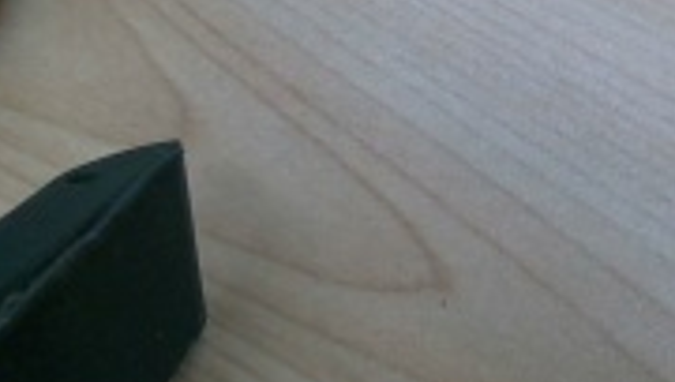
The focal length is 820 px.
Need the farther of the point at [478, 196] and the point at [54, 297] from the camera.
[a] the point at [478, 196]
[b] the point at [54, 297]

a

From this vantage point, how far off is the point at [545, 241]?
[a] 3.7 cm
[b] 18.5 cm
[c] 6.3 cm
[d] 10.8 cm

d

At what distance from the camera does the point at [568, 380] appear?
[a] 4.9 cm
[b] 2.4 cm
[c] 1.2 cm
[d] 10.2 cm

d

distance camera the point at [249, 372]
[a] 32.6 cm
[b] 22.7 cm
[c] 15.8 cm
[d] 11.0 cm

d

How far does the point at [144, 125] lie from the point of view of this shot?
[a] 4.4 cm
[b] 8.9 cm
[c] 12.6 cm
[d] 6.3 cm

c

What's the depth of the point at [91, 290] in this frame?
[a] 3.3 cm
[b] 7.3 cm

b

